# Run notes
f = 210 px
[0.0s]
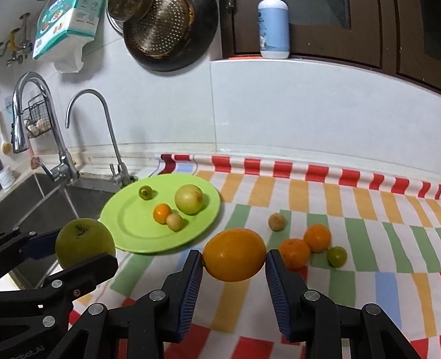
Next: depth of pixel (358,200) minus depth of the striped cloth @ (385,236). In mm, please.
89 millimeters
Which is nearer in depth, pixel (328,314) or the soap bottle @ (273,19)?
pixel (328,314)
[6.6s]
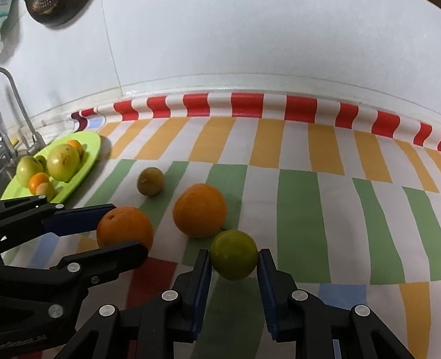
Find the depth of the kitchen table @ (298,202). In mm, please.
174 millimeters
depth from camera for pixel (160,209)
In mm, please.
185 millimeters
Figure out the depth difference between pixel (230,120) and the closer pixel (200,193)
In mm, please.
149 millimeters
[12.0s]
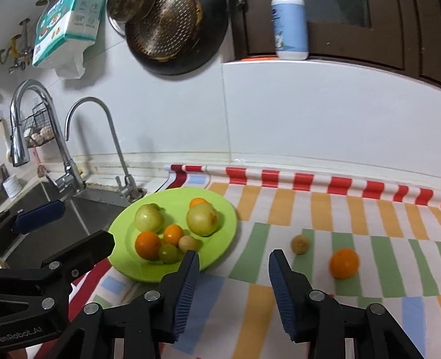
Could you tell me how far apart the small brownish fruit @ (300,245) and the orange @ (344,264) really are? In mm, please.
66 millimeters
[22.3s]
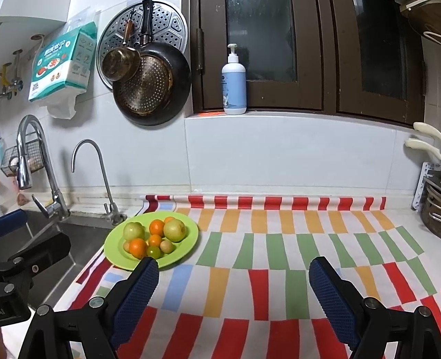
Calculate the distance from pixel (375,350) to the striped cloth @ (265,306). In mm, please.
278 millimeters
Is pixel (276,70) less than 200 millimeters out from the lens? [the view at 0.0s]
no
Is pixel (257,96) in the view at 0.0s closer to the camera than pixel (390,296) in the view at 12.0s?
no
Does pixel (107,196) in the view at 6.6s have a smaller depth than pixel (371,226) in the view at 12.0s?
yes
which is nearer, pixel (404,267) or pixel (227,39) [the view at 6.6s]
pixel (404,267)
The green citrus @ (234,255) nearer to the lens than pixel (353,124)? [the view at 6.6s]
yes
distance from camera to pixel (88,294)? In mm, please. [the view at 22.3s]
296 millimeters
